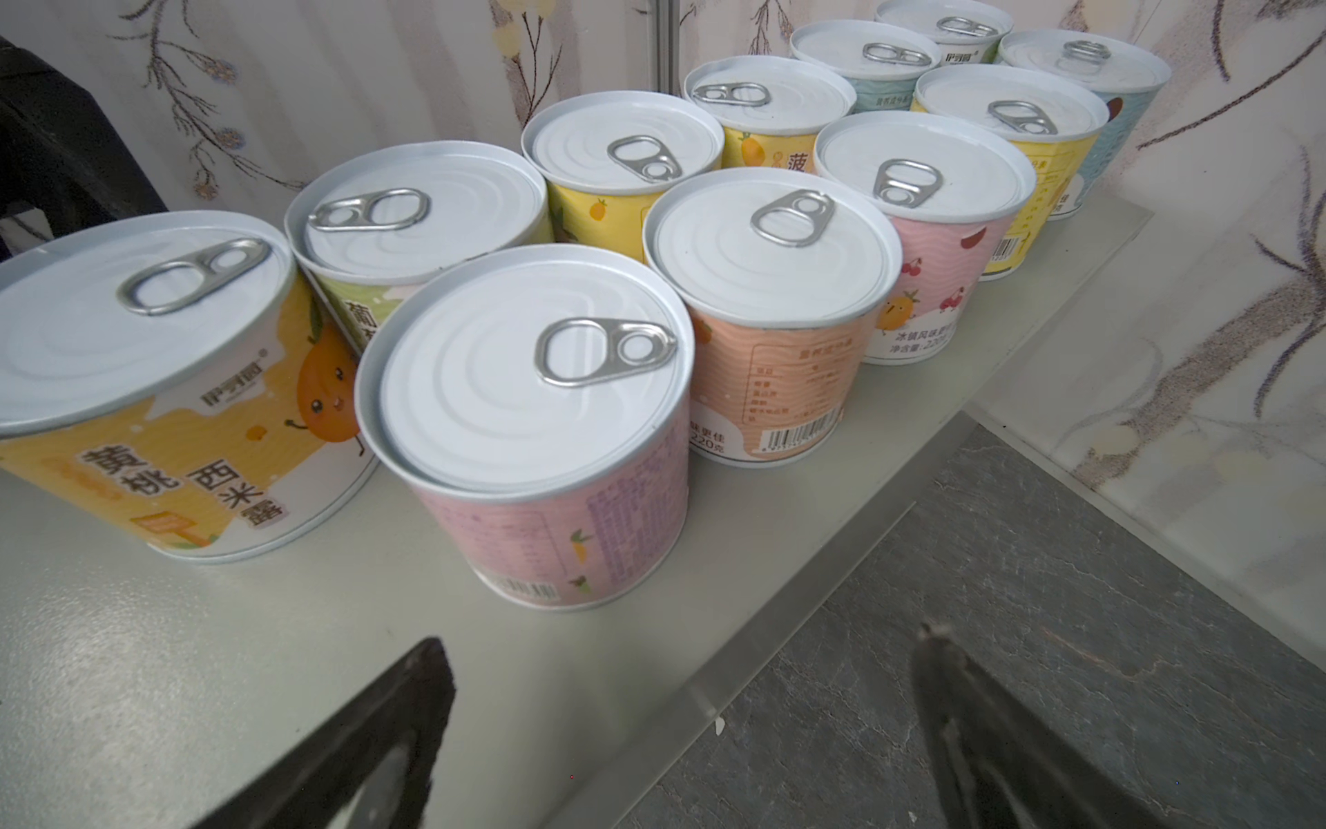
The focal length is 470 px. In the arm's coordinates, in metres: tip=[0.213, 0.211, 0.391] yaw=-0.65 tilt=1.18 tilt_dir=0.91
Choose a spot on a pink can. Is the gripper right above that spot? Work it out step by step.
Pink can: pixel (941, 174)
Where the gripper would land: (674, 701)
Gap right in the image ≈ 0.093 m
Gap up in the image ≈ 0.139 m
Image right, in the arm's axes = (cos(yaw), sin(yaw)) = (cos(-0.65), sin(-0.65)) = (0.796, -0.605)
Image up, in the arm's axes = (-sin(yaw), cos(yaw)) = (0.605, 0.796)
Move = gap right × image right + gap up × image up = 0.093 × (0.796, -0.605) + 0.139 × (0.605, 0.796) = (0.158, 0.054) m
New position = tip + move = (0.213, 0.211) + (0.158, 0.054) = (0.371, 0.265) m
Distance to move = √(0.158² + 0.054²) = 0.167 m
Lined up (within 0.02 m)? 0.167 ≥ 0.02, so no
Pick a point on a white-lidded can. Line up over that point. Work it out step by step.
White-lidded can: pixel (411, 208)
Where the gripper would land: (674, 701)
Gap right in the image ≈ -0.084 m
Gap up in the image ≈ 0.117 m
Image right, in the arm's axes = (cos(yaw), sin(yaw)) = (cos(-0.65), sin(-0.65)) = (0.796, -0.605)
Image up, in the arm's axes = (-sin(yaw), cos(yaw)) = (0.605, 0.796)
Move = gap right × image right + gap up × image up = -0.084 × (0.796, -0.605) + 0.117 × (0.605, 0.796) = (0.004, 0.144) m
New position = tip + move = (0.213, 0.211) + (0.004, 0.144) = (0.217, 0.355) m
Distance to move = √(0.004² + 0.144²) = 0.144 m
Already lined up (within 0.02 m)? 0.144 ≥ 0.02, so no
